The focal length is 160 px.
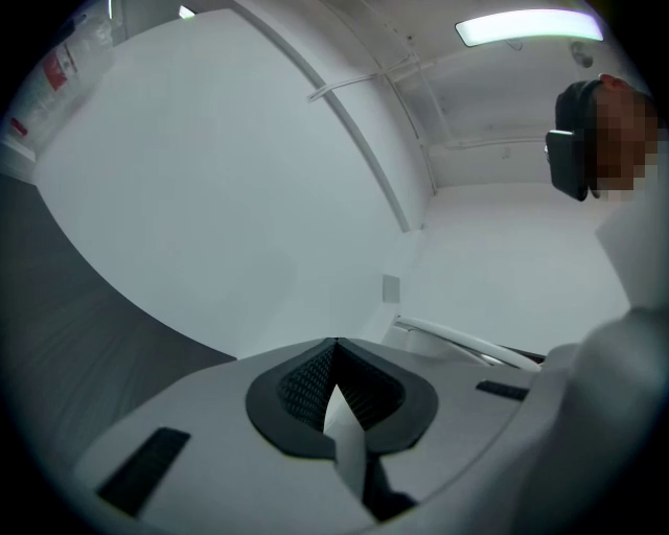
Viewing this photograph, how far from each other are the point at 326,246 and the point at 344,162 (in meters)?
0.510

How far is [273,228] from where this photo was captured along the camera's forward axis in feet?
2.060

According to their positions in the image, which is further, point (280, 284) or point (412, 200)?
point (412, 200)

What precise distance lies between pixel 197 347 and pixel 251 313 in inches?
9.94

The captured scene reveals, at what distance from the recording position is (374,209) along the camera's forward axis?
104.1 cm

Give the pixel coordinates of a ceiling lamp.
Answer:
[528, 26]

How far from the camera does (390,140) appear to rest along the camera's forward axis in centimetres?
102.1

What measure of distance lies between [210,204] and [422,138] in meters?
2.020

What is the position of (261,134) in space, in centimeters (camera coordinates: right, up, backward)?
(-30.6, 55.4, -52.3)

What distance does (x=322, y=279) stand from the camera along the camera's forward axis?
2.692ft

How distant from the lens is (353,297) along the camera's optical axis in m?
0.998

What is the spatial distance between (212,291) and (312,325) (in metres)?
0.510

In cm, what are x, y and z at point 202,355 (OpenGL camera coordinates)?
(-46.9, -32.7, -41.8)

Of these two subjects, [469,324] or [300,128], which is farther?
[469,324]

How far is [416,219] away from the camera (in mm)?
1370

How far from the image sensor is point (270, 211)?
0.609 m

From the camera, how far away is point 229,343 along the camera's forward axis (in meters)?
0.547

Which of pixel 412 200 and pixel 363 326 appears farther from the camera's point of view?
pixel 412 200
